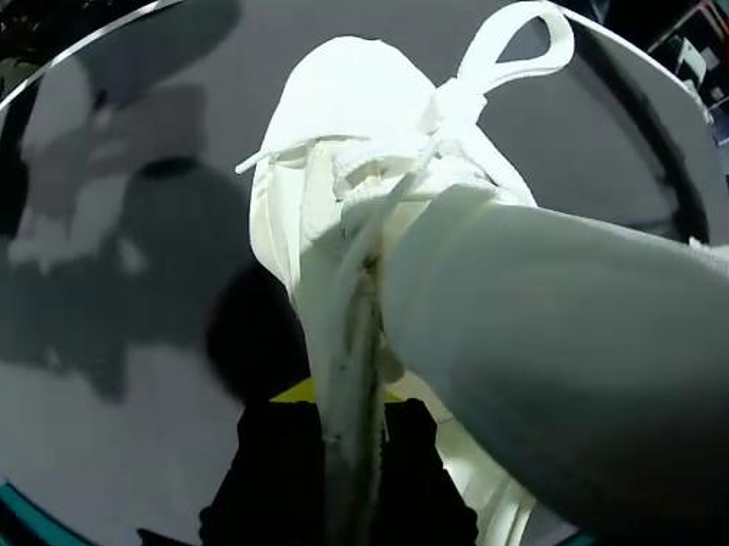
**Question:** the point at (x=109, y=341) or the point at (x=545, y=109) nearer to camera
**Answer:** The point at (x=109, y=341) is the nearer one.

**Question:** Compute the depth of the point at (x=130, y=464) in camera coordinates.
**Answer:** Close to 14.8 centimetres.

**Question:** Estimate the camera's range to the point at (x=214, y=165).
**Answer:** About 17.0 centimetres.

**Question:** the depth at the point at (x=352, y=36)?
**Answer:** About 18.4 centimetres.

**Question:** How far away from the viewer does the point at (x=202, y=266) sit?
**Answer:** The depth is 16.6 centimetres.

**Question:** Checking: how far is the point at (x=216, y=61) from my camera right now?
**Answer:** 17.5 centimetres.

